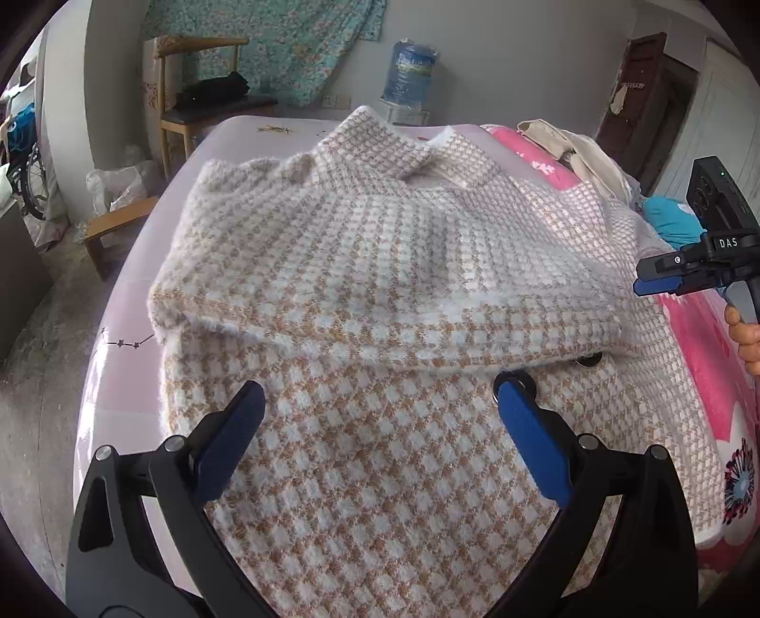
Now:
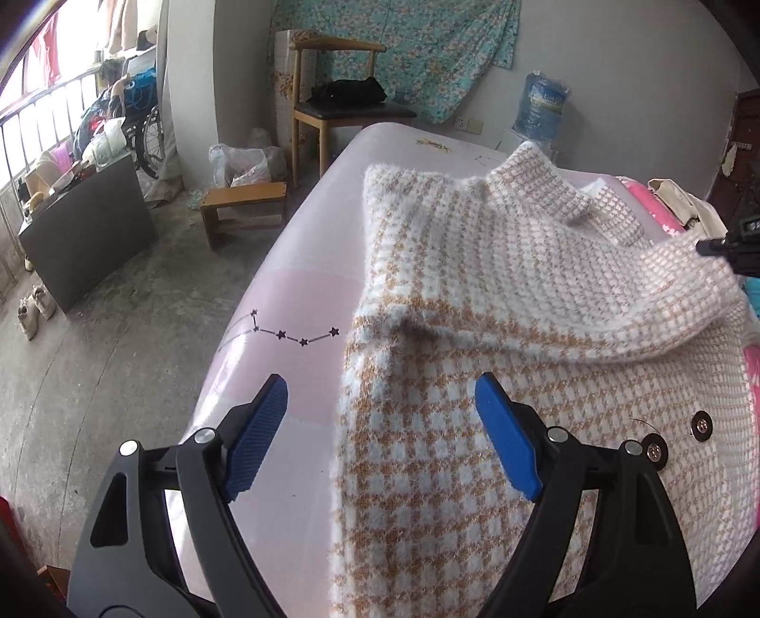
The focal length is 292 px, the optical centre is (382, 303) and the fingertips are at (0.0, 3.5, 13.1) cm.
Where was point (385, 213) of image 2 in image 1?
[189, 213]
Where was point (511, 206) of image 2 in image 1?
[335, 170]
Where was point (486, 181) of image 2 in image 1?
[312, 154]
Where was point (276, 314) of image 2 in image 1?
[119, 326]
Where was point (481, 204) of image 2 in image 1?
[298, 176]
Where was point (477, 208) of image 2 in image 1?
[292, 181]
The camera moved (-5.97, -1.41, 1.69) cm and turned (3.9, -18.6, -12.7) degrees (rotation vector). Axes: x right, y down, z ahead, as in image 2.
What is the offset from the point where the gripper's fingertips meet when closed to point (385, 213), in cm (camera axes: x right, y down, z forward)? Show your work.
Same point in image 1: (189, 213)
Lens distortion: too large to triangulate
Estimated depth ≈ 20.7 cm
Right of the camera ≈ 0.3 cm
Down from the camera ≈ -6.6 cm
Offset = (right, down, depth) - fingertips = (0.3, -6.6, 20.7) - (0.0, 3.5, 13.1) = (0.3, -10.1, 7.6) cm
Is that point where the fingertips would close? no
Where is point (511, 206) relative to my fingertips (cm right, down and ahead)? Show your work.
Same point in image 1: (335, 170)
Lens distortion: too large to triangulate
Estimated depth ≈ 26.5 cm
Right of the camera ≈ 13.2 cm
Down from the camera ≈ -9.9 cm
Offset = (right, down, depth) - fingertips = (13.2, -9.9, 26.5) - (0.0, 3.5, 13.1) = (13.2, -13.4, 13.4) cm
Is that point where the fingertips would close? no
